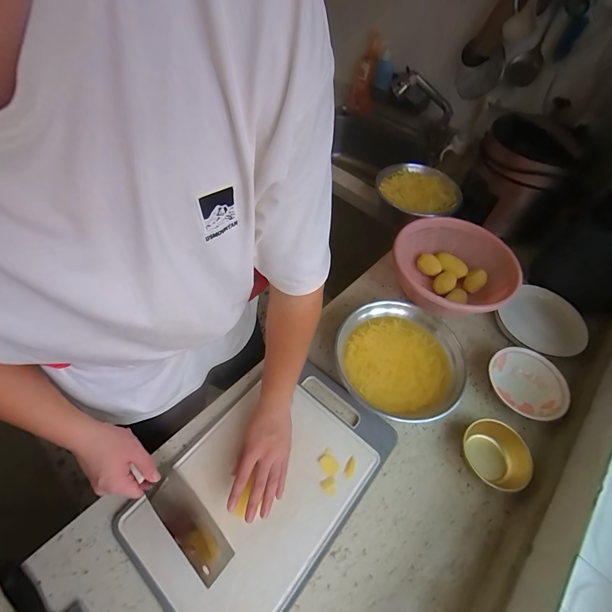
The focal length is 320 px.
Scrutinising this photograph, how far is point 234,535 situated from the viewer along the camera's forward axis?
1.648 ft

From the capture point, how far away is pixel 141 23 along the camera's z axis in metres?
0.167

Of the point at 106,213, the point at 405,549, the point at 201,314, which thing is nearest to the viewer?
the point at 106,213

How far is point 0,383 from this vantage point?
37.7cm

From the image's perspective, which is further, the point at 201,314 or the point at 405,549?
the point at 405,549

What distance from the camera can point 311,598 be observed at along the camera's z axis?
469 millimetres

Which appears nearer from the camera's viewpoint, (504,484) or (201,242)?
(201,242)

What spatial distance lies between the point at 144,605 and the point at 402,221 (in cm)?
98.2

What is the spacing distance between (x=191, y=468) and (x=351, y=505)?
0.927 ft

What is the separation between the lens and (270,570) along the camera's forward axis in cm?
47.9

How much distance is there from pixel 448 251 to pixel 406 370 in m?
0.379

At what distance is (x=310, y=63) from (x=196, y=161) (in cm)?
10.5

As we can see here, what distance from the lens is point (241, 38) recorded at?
0.625ft

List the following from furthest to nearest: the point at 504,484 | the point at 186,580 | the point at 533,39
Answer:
the point at 533,39, the point at 504,484, the point at 186,580

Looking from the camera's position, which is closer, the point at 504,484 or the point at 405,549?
the point at 405,549

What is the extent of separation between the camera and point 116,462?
45.2 centimetres

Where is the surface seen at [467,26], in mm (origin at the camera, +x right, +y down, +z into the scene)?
(479, -831, 940)

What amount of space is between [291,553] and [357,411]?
251mm

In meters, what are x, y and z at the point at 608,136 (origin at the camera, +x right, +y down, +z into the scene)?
(0.720, -0.404, 0.752)

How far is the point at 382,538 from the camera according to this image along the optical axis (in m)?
0.518

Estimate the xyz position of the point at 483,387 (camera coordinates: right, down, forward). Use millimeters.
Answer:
(385, 178, 686)

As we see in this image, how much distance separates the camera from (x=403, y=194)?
942mm

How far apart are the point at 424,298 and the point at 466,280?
22.6cm
